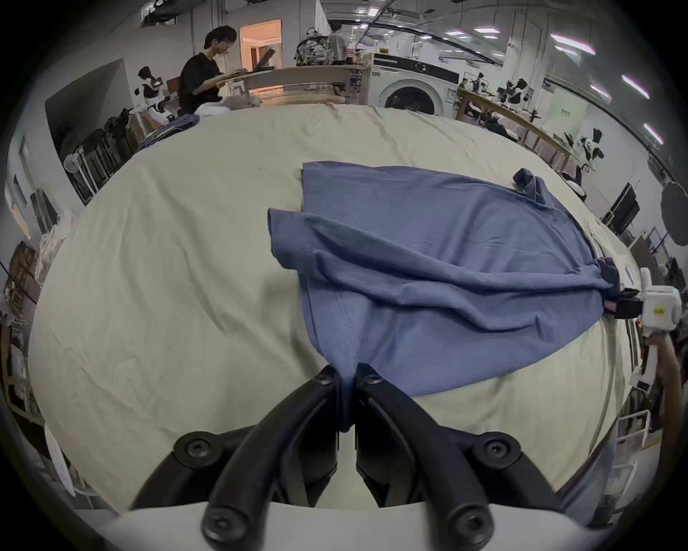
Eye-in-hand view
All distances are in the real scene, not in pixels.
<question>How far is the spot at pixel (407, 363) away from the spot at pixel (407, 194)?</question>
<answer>21.1 cm</answer>
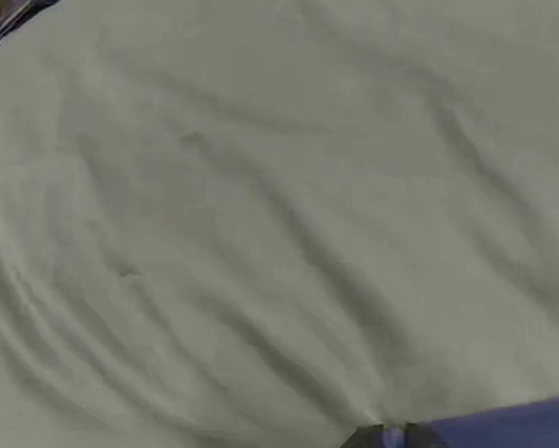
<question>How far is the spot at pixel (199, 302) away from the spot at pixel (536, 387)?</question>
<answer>12.5 cm</answer>
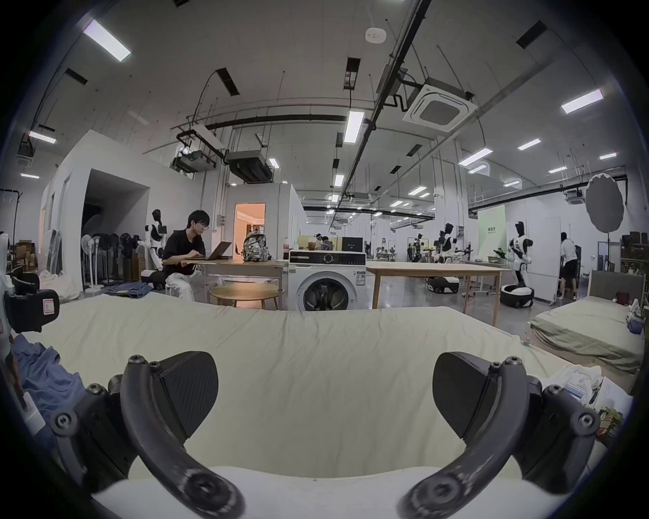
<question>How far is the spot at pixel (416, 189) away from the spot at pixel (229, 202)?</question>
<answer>726.1 cm</answer>
